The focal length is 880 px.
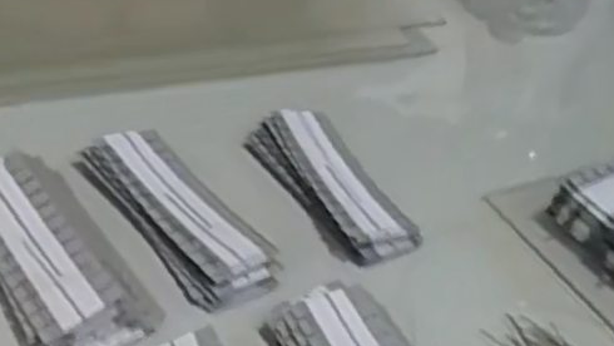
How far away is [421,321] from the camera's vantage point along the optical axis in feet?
1.425

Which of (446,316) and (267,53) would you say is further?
(267,53)

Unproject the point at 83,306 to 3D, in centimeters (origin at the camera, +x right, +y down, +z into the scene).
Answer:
(-9.9, 5.9, 39.4)

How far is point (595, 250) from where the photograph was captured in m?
0.480

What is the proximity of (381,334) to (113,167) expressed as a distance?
18.2 cm

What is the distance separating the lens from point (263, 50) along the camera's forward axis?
0.598m

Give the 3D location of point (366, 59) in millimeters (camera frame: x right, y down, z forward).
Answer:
(43, -81, 631)

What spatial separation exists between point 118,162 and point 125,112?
0.096m

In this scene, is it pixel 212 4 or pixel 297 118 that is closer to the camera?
pixel 297 118

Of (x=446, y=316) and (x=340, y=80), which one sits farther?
(x=340, y=80)

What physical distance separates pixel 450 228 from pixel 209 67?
7.89 inches

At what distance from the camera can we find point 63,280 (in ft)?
1.338

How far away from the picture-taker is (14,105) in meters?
0.547

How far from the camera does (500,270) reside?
0.463 meters

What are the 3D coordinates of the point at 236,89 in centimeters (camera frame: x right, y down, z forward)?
(-4.9, -5.7, 61.3)

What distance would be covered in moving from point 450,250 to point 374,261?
1.74 inches

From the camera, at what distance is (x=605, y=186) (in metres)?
0.489

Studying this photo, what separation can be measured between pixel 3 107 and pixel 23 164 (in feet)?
0.276

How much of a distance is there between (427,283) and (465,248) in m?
0.033

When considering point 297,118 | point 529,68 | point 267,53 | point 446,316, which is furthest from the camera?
point 529,68

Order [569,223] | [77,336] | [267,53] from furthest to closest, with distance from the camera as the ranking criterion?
[267,53], [569,223], [77,336]

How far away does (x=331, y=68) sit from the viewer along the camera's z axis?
24.69 inches

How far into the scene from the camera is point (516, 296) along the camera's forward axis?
44.7 centimetres
